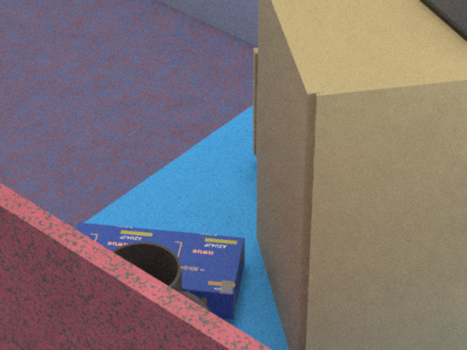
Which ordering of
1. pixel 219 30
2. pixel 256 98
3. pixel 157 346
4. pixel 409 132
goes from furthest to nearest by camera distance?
pixel 219 30, pixel 256 98, pixel 409 132, pixel 157 346

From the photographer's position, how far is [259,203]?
4.455 feet

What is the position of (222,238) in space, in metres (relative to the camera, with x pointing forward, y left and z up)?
(1.351, 0.012, -0.068)

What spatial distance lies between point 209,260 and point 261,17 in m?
0.274

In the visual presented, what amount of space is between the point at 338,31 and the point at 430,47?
0.270 feet

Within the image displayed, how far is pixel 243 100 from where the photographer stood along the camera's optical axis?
2.677 meters

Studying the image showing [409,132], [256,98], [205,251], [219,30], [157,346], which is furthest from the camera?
[219,30]

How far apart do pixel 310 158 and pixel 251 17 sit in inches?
69.18

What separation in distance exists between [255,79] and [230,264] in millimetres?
233

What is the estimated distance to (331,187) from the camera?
1093 mm

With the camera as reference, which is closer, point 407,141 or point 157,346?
point 157,346

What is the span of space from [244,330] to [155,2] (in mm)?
1801

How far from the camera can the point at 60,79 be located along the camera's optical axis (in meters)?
2.741

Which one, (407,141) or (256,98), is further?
(256,98)

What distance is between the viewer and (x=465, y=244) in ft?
3.827

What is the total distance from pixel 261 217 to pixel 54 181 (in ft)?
3.866

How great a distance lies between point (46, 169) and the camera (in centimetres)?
249.6

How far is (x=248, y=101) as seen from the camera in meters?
2.673

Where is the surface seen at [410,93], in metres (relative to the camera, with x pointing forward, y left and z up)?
(1.044, -0.148, 0.068)

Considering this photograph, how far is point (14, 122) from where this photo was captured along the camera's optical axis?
8.597 feet

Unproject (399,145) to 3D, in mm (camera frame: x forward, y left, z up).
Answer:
(1077, -143, 25)

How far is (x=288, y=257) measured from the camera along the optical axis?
121.2 centimetres
